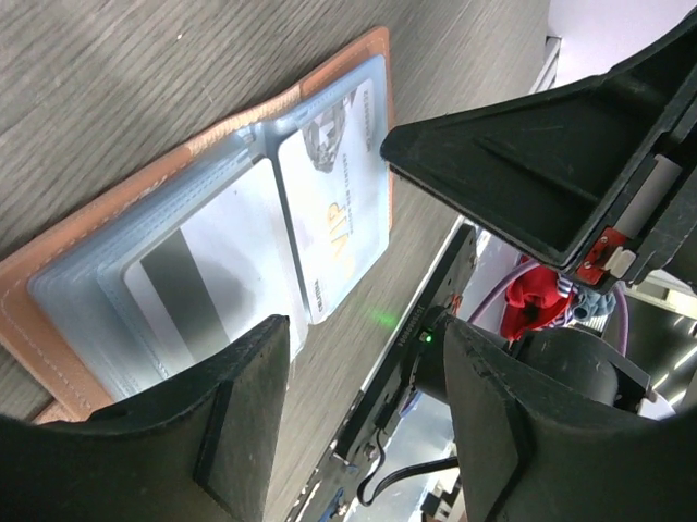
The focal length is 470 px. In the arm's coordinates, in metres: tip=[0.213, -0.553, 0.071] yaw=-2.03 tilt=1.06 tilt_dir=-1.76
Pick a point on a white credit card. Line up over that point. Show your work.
White credit card: at (332, 165)
Spot straight below the gripper: (283, 287)
Offset right in the image: about 0.030 m
Offset up in the image: about 0.034 m
Image right, in the arm's axes = (cos(yaw), sin(yaw)) = (cos(-2.03), sin(-2.03)) = (-0.443, -0.896)
Image up, in the arm's axes = (-sin(yaw), cos(yaw)) = (0.896, -0.443)
Move = offset right * image right + offset up * image up = 0.030 * (-0.443, -0.896) + 0.034 * (0.896, -0.443) = (0.017, -0.042) m
Target = tip + move = (0.213, -0.553) + (0.017, -0.042) = (0.230, -0.595) m
Distance to move = sqrt(0.017^2 + (-0.042)^2) = 0.045 m
Lined up before moving (within 0.02 m)? 0.045 >= 0.02, so no
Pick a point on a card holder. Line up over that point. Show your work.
Card holder: at (4, 309)
Spot straight below the gripper: (283, 287)
Offset right in the image: about -0.071 m
Offset up in the image: about 0.041 m, after correcting for the viewing angle (in raw pixels, the point is below the landing spot)
Image right, in the arm's axes = (cos(yaw), sin(yaw)) = (cos(-2.03), sin(-2.03)) = (-0.443, -0.896)
Image up, in the arm's axes = (-sin(yaw), cos(yaw)) = (0.896, -0.443)
Move = offset right * image right + offset up * image up = -0.071 * (-0.443, -0.896) + 0.041 * (0.896, -0.443) = (0.068, 0.045) m
Target = tip + move = (0.213, -0.553) + (0.068, 0.045) = (0.281, -0.508) m
Distance to move = sqrt(0.068^2 + 0.045^2) = 0.082 m
Lined up before moving (within 0.02 m)? 0.082 >= 0.02, so no
